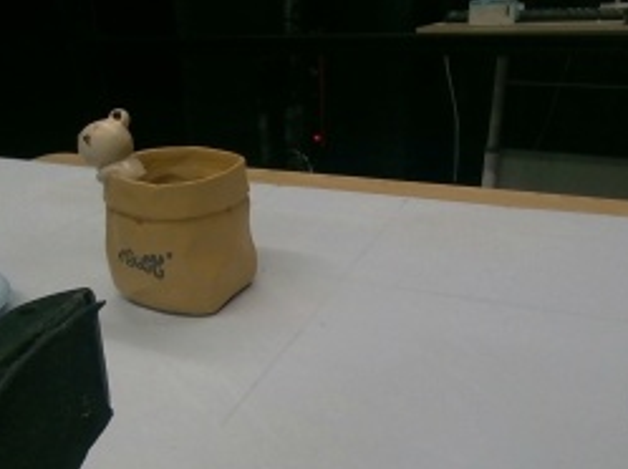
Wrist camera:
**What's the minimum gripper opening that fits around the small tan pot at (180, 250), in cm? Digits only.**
7.7

